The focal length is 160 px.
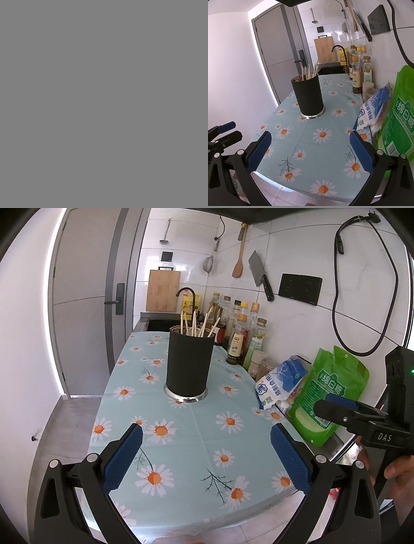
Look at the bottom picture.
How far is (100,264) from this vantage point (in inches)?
32.33

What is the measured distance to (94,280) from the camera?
34.45 inches

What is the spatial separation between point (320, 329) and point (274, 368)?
0.609 ft

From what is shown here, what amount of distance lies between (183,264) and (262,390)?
119.7 centimetres

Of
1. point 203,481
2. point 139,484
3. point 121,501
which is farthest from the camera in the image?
point 203,481

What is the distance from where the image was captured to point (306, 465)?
0.061 m

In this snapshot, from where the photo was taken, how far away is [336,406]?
0.385ft

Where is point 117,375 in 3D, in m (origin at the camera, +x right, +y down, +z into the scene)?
(-0.273, -0.016, 0.428)

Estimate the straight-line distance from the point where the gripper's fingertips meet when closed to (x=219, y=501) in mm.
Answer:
163

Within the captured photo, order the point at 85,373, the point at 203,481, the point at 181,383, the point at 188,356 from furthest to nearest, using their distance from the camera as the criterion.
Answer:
the point at 85,373
the point at 181,383
the point at 188,356
the point at 203,481

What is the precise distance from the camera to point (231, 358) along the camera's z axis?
61.5 centimetres

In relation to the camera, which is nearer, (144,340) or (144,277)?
(144,340)

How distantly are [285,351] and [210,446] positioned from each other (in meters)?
0.381

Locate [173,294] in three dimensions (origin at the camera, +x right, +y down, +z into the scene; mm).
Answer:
(-281, -708, 1154)

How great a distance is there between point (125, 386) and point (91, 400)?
4.911 feet

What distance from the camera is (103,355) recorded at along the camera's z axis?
127.0cm

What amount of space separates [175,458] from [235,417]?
0.175m

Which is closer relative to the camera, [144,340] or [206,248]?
[144,340]

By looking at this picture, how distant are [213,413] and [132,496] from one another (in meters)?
0.252

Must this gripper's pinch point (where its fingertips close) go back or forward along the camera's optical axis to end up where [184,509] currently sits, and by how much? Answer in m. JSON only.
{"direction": "forward", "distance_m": 0.045}

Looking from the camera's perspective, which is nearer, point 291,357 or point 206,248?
point 291,357

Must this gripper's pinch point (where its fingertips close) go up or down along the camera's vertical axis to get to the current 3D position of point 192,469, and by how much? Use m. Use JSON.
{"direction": "down", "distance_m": 0.115}

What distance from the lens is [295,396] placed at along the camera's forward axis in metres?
0.389

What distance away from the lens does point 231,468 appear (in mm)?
250

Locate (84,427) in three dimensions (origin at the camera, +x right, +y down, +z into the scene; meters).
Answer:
(-1.156, 0.440, 1.122)

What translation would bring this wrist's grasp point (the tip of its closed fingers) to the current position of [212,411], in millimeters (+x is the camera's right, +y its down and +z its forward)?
(9, 38, 244)

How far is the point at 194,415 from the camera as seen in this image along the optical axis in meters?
0.354
